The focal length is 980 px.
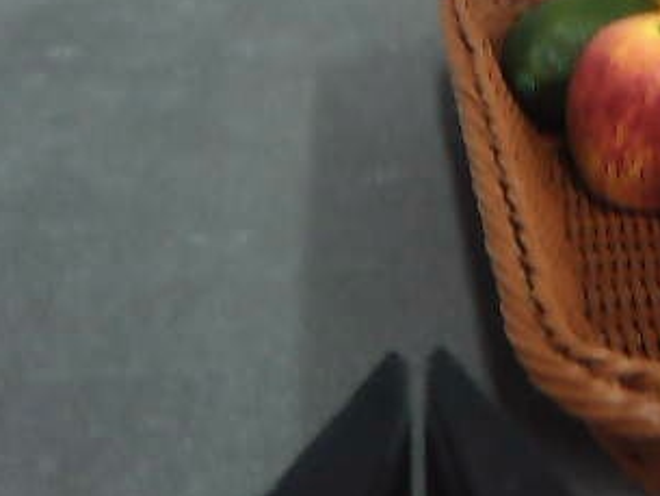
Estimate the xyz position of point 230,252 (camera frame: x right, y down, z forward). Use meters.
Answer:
(-0.037, 0.001, 0.373)

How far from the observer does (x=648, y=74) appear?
321 mm

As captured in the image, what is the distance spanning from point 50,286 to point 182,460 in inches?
4.04

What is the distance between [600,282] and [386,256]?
0.080 meters

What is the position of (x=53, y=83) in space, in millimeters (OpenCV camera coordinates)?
(-139, -83, 503)

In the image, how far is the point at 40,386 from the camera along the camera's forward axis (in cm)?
32.2

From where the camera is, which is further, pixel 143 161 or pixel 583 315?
pixel 143 161

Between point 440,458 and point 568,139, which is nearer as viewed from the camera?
point 440,458

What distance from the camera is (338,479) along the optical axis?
0.304 ft

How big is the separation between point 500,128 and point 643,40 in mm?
64

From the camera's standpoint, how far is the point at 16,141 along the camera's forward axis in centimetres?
45.3

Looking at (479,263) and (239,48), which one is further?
(239,48)

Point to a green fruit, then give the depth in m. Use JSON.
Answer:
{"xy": [565, 37], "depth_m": 0.384}

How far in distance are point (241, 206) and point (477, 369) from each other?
0.431 feet

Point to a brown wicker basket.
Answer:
(574, 328)

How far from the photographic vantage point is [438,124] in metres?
0.445

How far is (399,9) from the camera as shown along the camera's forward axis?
22.16 inches

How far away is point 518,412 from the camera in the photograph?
0.295m

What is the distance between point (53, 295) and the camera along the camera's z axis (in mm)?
360
